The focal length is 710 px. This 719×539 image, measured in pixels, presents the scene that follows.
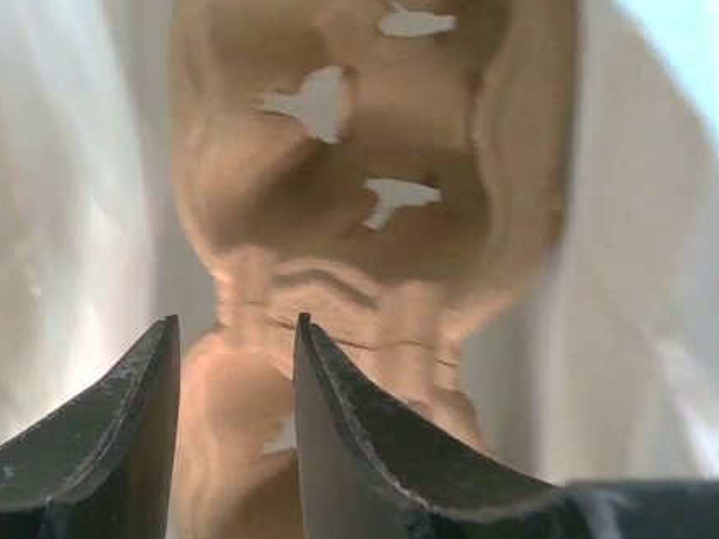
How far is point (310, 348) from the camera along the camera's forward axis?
0.429ft

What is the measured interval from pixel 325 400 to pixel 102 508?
4.4 cm

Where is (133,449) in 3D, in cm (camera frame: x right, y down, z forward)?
(-2.8, 2.2, 8.4)

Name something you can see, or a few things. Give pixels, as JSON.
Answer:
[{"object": "brown pulp carrier", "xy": [362, 117]}]

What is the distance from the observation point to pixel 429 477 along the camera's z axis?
0.077 m

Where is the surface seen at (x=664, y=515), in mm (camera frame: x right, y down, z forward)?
(14, 11, 35)

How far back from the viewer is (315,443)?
0.113 meters

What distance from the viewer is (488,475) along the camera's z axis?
0.080 meters

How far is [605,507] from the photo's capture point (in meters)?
0.035

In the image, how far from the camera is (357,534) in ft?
0.252

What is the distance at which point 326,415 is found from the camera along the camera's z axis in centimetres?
10.2

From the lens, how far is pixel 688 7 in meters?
0.319
